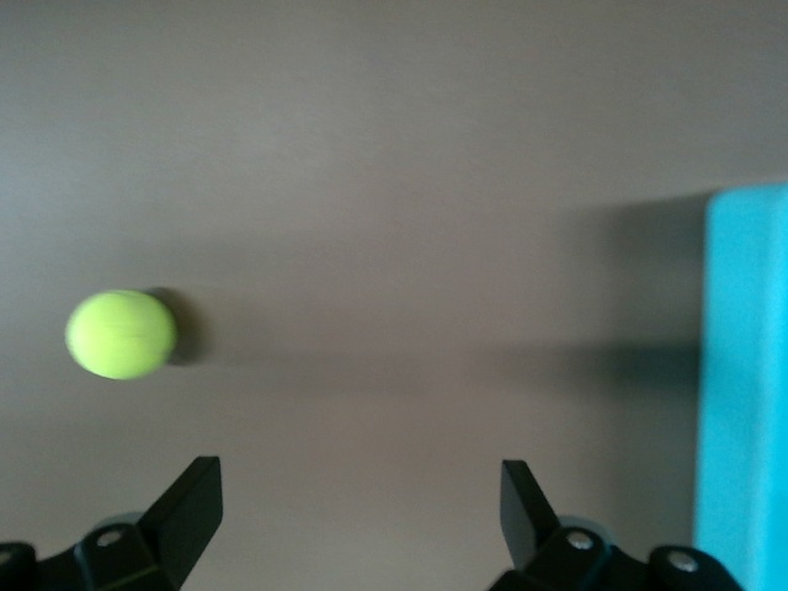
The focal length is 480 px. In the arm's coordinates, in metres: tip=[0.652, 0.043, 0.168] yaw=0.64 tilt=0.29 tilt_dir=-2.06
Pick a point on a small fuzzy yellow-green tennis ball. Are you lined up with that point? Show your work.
Small fuzzy yellow-green tennis ball: pixel (121, 333)
Going straight down, the gripper lands at: (444, 327)
Error right in the image: about -0.209 m
Error up in the image: about 0.000 m
Image right, in the arm's axes = (cos(yaw), sin(yaw)) = (cos(0.64), sin(0.64)) = (0.802, 0.597)
Image up, in the arm's axes = (-sin(yaw), cos(yaw)) = (-0.597, 0.802)
Move = error right * image right + error up * image up = -0.209 * (0.802, 0.597) + 0.000 * (-0.597, 0.802) = (-0.168, -0.125) m
New position = tip + move = (0.652, 0.043) + (-0.168, -0.125) = (0.484, -0.082) m
Distance to move = sqrt((-0.168)^2 + (-0.125)^2) = 0.209 m
Lined up (within 0.02 m)? 0.209 >= 0.02, so no
